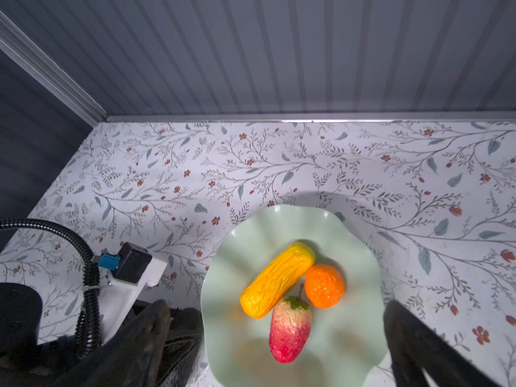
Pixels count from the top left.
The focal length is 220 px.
Work out how far the fruit bowl at 344,350 is from the camera's viewpoint.
Answer:
24cm
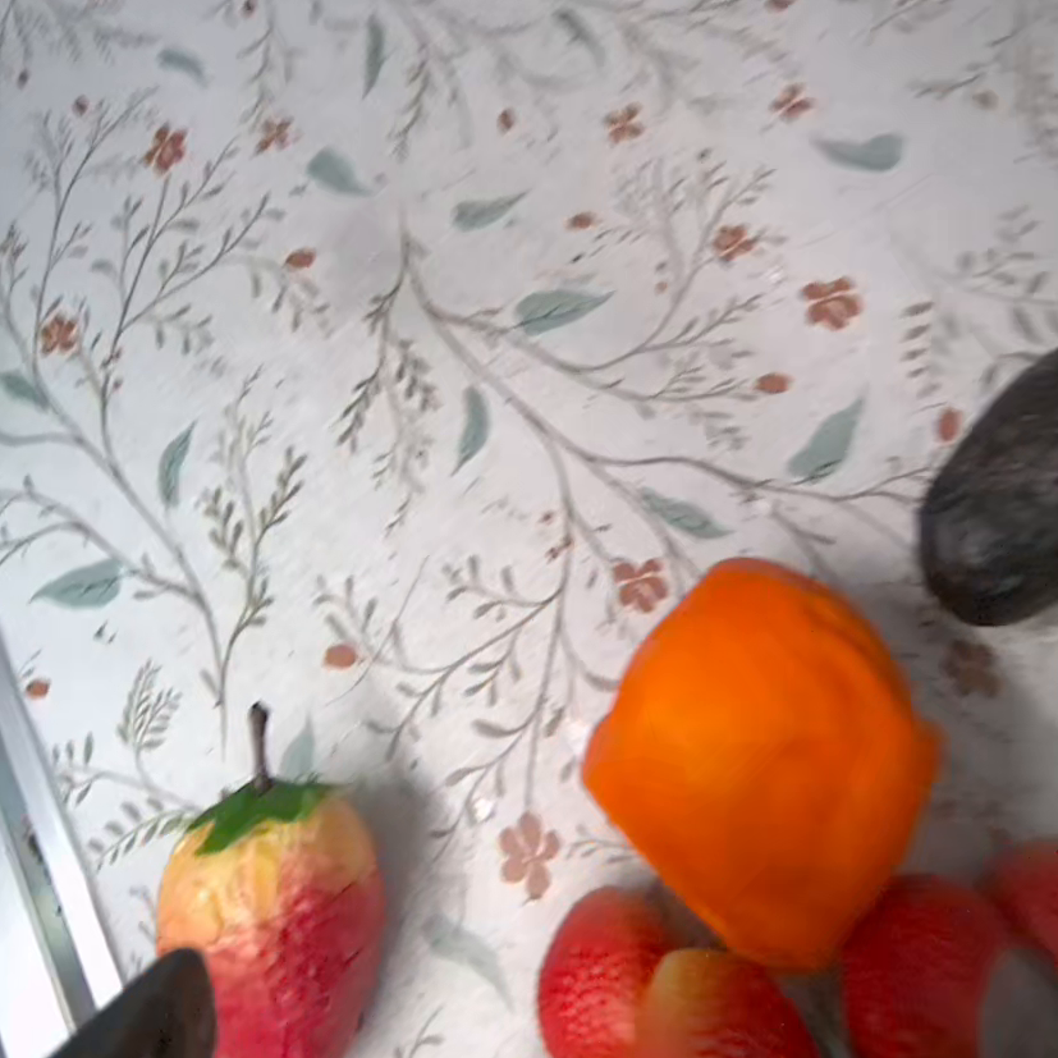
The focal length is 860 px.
Work out how far the orange persimmon at 760,759 is from the camera's viewpoint.
Answer:
16cm
